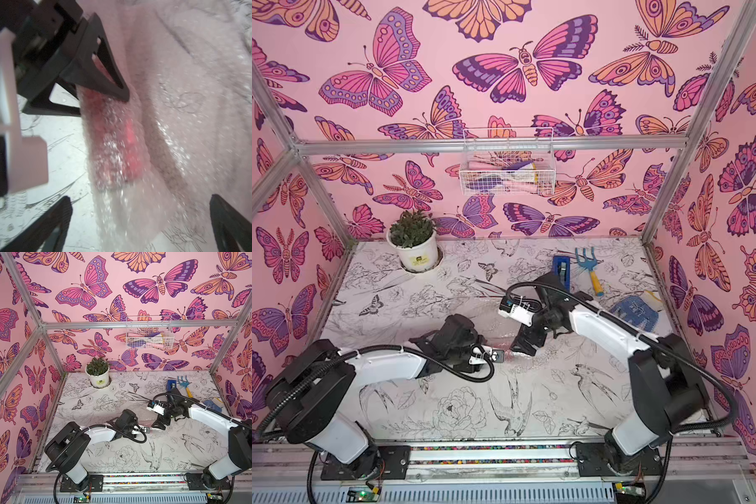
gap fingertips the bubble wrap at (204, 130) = 0.135 meters
